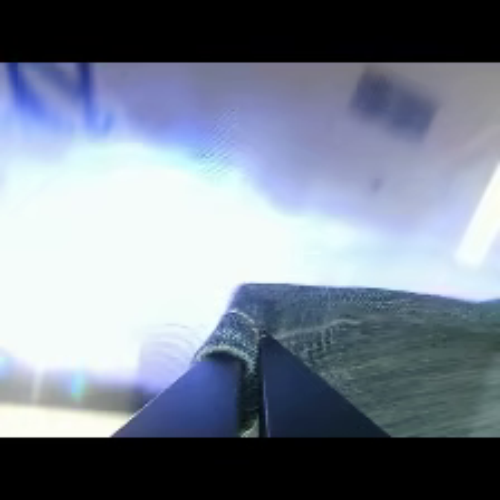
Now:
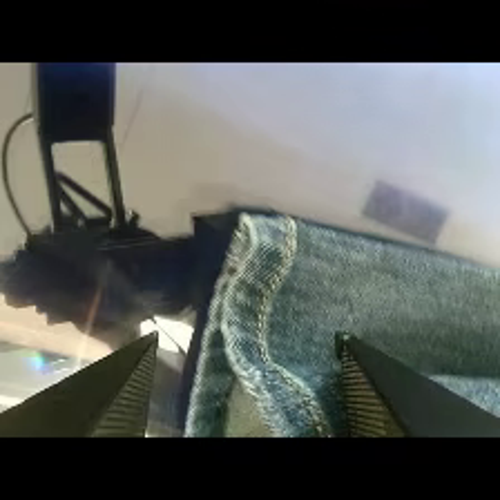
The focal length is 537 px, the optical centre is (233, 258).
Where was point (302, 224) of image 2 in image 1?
moved
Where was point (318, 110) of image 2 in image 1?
out of view
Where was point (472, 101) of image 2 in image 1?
out of view
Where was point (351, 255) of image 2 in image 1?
moved
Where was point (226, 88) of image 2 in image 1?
out of view
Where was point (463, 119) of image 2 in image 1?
out of view
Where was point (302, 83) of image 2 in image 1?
out of view
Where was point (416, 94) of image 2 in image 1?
out of view
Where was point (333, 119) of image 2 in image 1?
out of view
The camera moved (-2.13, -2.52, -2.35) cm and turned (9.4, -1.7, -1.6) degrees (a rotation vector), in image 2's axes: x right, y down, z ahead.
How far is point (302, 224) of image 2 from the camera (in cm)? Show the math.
Same point in image 1: it moved, so can't triangulate
Depth ~ 18.6 cm
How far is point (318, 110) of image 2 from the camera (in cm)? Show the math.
Same point in image 1: out of view, so can't triangulate
Depth ~ 18.2 cm
